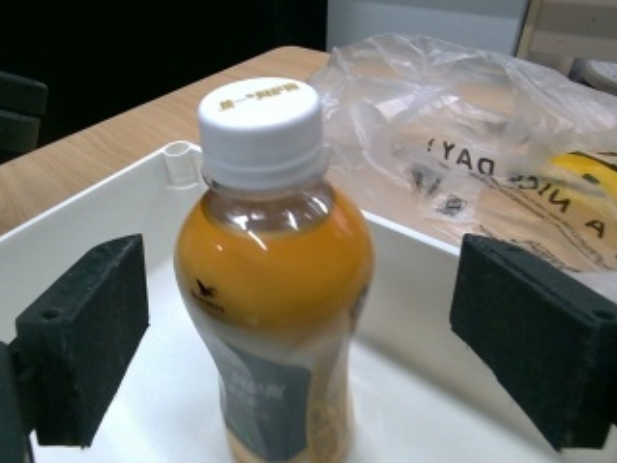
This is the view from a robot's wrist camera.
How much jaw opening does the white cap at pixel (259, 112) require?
about 2.9 centimeters

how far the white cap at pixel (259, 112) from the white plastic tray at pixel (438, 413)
about 17.4 centimeters

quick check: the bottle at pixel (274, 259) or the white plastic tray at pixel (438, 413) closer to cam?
the bottle

